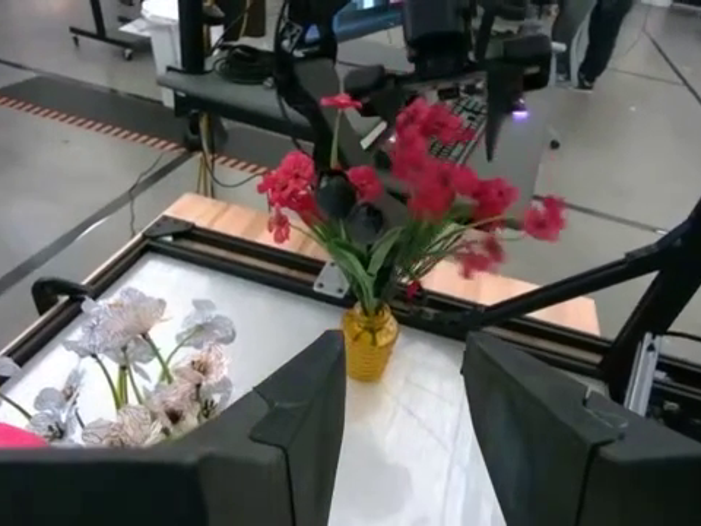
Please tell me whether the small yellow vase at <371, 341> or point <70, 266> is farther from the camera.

The farther one is point <70, 266>.

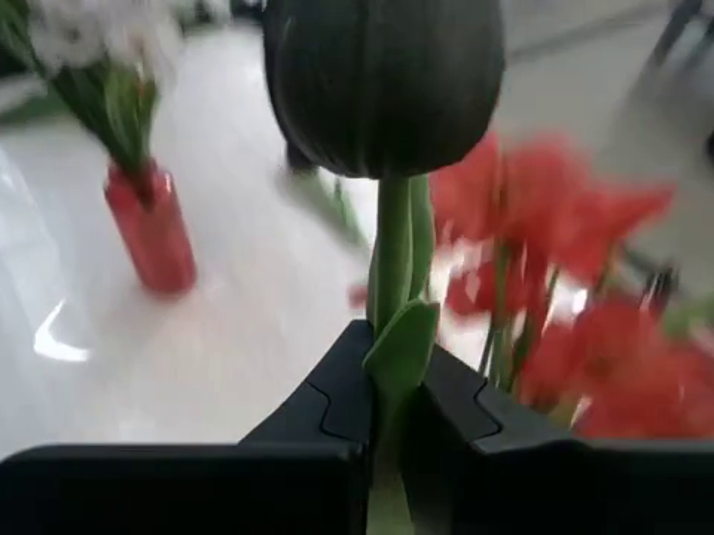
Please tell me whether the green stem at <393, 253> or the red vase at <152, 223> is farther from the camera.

The farther one is the red vase.

